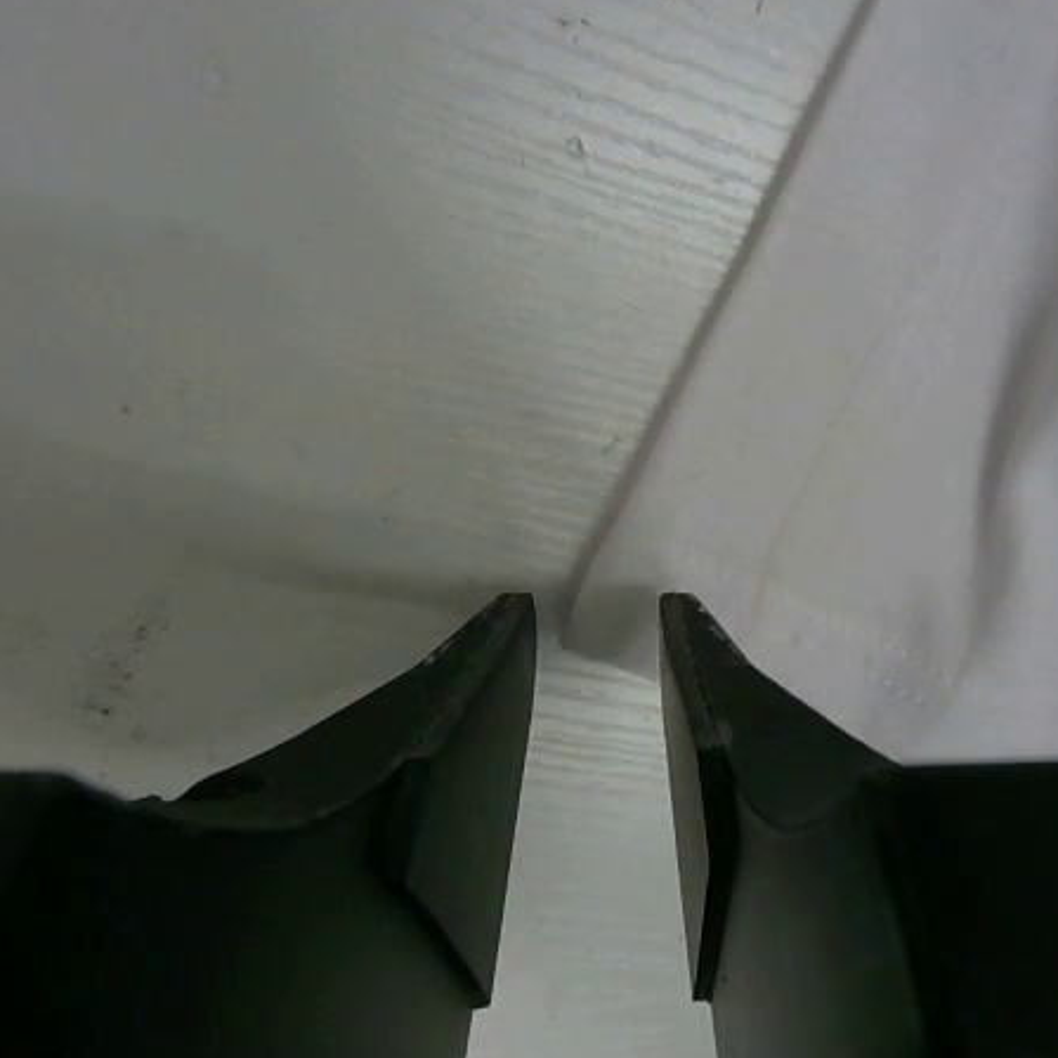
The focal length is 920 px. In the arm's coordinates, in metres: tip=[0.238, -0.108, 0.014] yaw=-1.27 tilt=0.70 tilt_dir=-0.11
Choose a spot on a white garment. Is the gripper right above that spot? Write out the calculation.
White garment: pixel (1019, 464)
Going straight down, the gripper lands at: (579, 601)
Error right in the picture: about 0.086 m
Error up in the picture: about 0.018 m
Picture right, in the arm's axes = (cos(yaw), sin(yaw)) = (cos(-1.27), sin(-1.27)) = (0.296, -0.955)
Picture up, in the arm's axes = (-sin(yaw), cos(yaw)) = (0.955, 0.296)
Move = error right * picture right + error up * picture up = 0.086 * (0.296, -0.955) + 0.018 * (0.955, 0.296) = (0.043, -0.077) m
Target = tip + move = (0.238, -0.108) + (0.043, -0.077) = (0.281, -0.185) m
Distance to move = sqrt(0.043^2 + (-0.077)^2) = 0.088 m
Lined up (within 0.02 m)? 0.088 >= 0.02, so no
